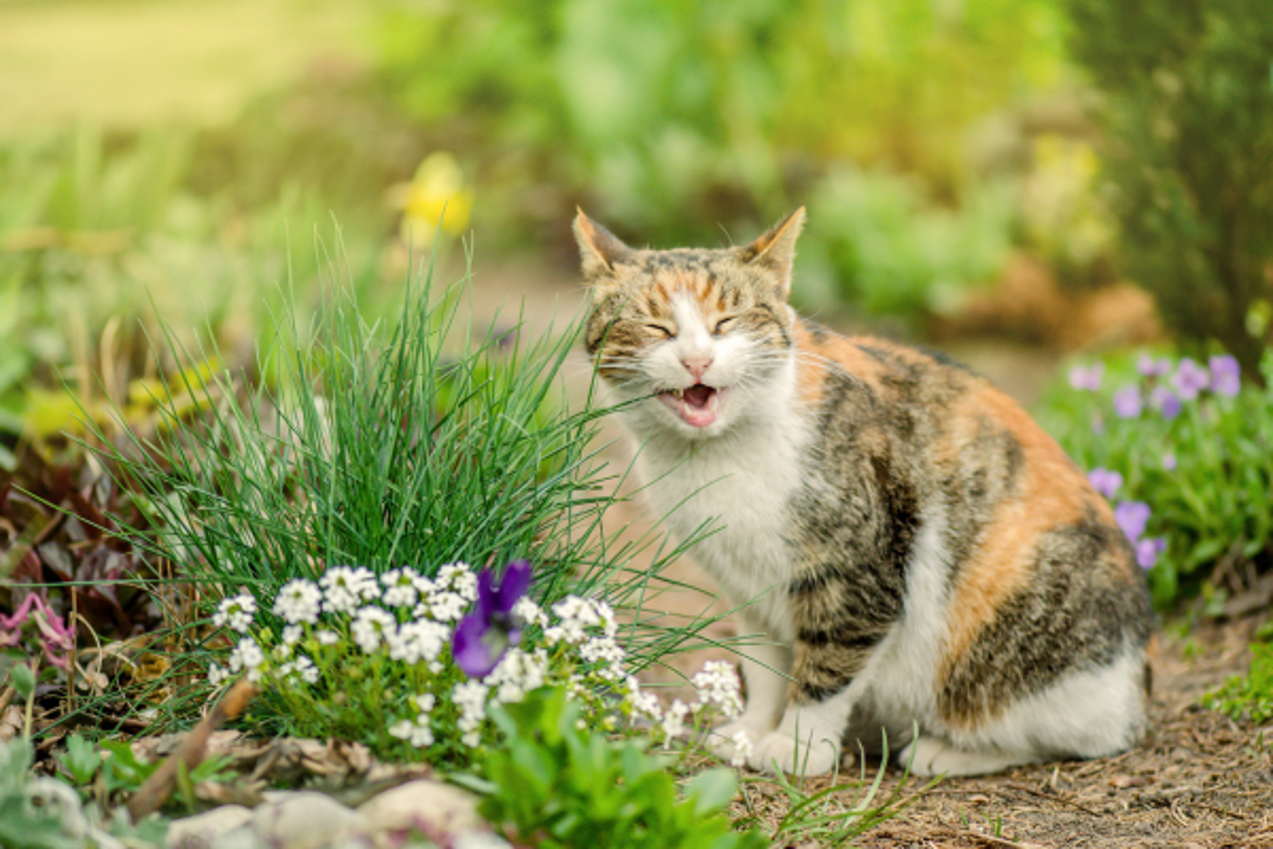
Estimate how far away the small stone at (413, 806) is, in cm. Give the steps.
Edge pixels: (356, 809), (479, 814)
Real span ≈ 20.3 cm
Apparent span = √((479 - 356)² + (814 - 809)²) = 123 px
Focal length ≈ 1080 px
Distance from the camera = focal length × real span / apparent span = 1080 × 20.3 / 123 = 178.2 cm
